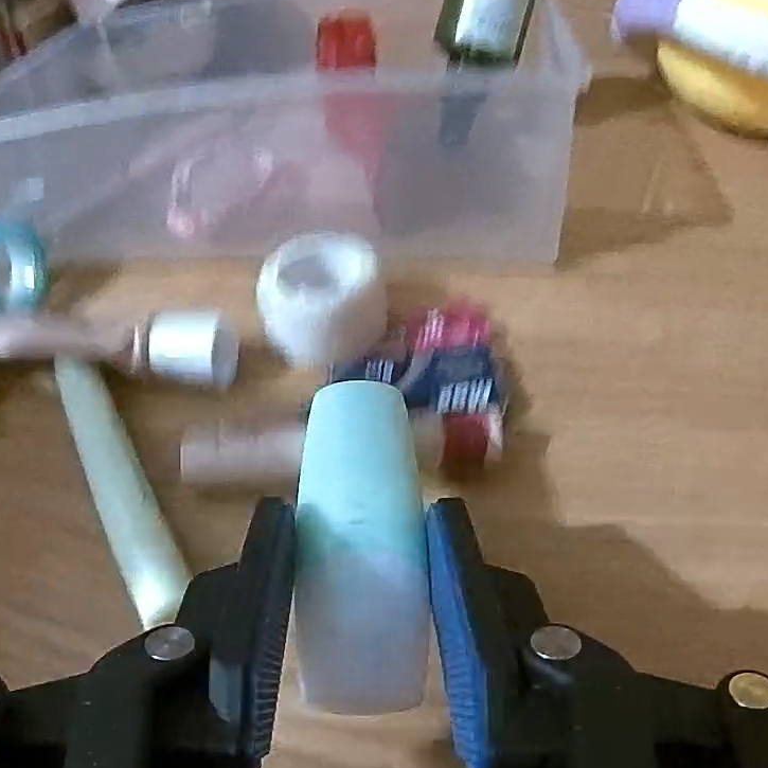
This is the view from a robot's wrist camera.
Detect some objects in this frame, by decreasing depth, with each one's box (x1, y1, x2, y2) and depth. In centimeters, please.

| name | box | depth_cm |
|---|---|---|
| white tape roll | [256, 233, 388, 367] | 19.1 |
| pale green tube | [55, 358, 190, 628] | 14.3 |

